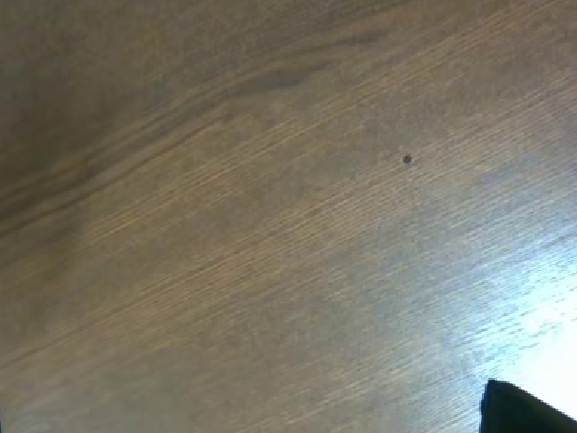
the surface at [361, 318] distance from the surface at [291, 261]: 53 millimetres
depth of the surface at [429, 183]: 292 millimetres
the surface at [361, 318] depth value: 291 millimetres
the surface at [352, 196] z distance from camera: 291 millimetres
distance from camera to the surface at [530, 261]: 293 millimetres
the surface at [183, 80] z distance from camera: 289 millimetres
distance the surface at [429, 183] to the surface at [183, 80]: 158 millimetres
